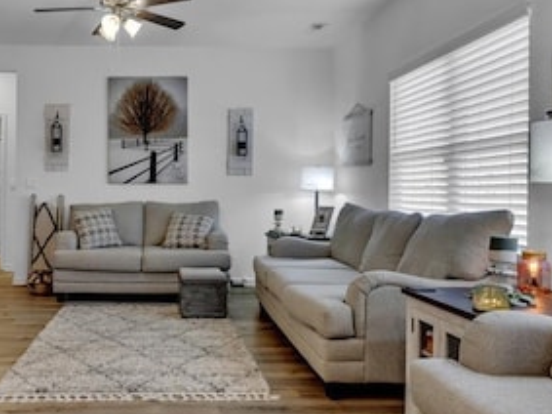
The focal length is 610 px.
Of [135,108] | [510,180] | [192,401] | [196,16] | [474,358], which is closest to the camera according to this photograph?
[474,358]

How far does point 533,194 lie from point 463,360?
139 cm

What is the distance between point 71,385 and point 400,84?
11.6ft

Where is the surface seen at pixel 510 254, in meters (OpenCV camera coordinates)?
(1.03, 0.21, 3.01)

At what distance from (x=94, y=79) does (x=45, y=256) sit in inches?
80.3

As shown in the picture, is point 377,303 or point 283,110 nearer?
point 377,303

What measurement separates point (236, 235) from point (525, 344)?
4.93 metres

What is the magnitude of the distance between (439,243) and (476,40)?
4.26 feet

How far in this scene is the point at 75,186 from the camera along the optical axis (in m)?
6.55

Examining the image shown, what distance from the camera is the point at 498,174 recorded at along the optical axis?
12.5 ft

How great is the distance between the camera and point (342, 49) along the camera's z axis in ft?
22.3

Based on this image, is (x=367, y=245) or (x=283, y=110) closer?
(x=367, y=245)

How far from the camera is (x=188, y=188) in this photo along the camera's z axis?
6.81 meters

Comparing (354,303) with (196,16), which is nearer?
(354,303)

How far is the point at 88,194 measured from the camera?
21.6ft

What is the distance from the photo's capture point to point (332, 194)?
700cm

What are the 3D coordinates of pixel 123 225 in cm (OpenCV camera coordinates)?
(-162, 20, 630)

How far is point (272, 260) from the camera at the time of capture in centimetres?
519

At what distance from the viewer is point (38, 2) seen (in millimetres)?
4913

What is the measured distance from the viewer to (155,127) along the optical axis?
6.71 metres

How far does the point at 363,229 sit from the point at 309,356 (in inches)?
60.6

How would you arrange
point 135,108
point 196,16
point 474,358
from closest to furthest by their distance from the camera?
1. point 474,358
2. point 196,16
3. point 135,108

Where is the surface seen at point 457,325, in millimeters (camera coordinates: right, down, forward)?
(672, 450, 2518)
